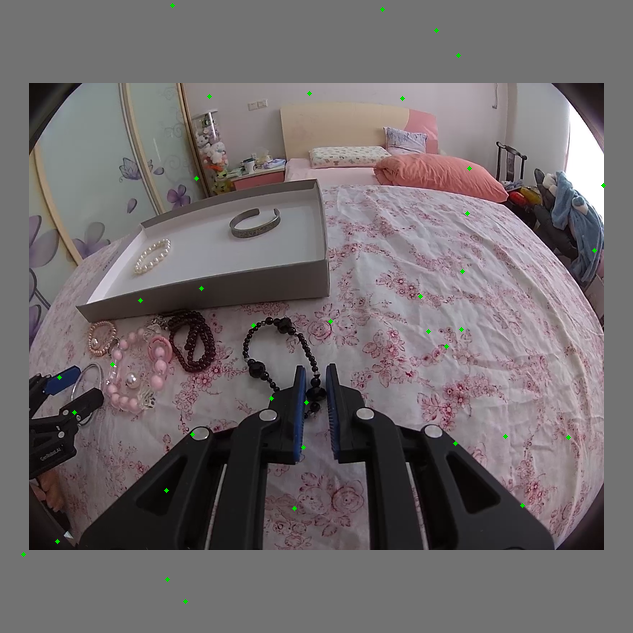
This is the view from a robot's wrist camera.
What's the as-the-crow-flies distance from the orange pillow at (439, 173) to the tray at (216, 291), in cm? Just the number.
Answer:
113.7
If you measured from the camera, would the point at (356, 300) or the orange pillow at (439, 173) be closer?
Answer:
point at (356, 300)
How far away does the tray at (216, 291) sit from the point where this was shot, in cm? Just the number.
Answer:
15.6
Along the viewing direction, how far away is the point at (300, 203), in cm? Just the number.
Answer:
28.0
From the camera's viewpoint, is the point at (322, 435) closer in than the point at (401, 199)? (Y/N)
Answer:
Y
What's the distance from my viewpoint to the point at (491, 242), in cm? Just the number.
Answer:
21.0
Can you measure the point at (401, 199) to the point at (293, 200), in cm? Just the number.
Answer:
16.5
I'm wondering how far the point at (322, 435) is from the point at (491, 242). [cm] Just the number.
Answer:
29.5
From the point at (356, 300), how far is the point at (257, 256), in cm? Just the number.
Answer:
11.2
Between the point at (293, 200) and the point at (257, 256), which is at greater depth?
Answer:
point at (293, 200)
